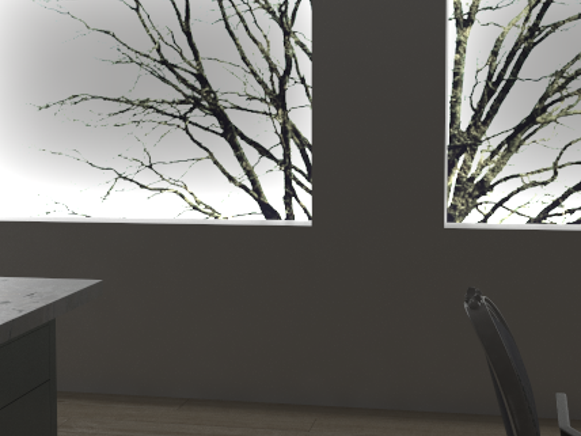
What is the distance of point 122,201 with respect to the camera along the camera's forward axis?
203 inches

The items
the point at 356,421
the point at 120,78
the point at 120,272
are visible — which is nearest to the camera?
the point at 356,421

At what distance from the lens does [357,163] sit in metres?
4.57

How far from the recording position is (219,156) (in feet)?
16.6

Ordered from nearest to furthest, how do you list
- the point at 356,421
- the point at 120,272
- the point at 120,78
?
1. the point at 356,421
2. the point at 120,272
3. the point at 120,78

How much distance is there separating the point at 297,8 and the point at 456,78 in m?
0.70

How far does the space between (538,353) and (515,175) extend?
0.75 m

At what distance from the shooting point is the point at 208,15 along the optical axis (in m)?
5.02

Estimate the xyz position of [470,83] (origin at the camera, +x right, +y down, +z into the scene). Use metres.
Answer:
(0.71, -0.53, 4.87)

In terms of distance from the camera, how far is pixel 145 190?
5133mm

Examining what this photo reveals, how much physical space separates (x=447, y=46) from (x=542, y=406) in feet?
4.51

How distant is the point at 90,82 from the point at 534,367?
217 cm

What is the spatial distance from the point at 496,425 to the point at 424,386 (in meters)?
0.33

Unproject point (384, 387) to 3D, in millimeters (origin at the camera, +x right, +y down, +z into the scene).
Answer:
(353, 642, 4622)

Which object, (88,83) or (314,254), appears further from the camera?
(88,83)

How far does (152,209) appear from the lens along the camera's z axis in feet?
16.9

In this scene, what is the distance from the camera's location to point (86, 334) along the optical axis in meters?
4.80

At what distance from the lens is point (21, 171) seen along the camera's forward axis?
5218 millimetres

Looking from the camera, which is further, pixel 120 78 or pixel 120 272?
pixel 120 78

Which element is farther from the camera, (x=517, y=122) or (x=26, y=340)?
(x=517, y=122)

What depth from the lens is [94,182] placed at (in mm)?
5166

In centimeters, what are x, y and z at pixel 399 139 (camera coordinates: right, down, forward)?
(40, -29, 453)

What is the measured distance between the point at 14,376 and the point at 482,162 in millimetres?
2748
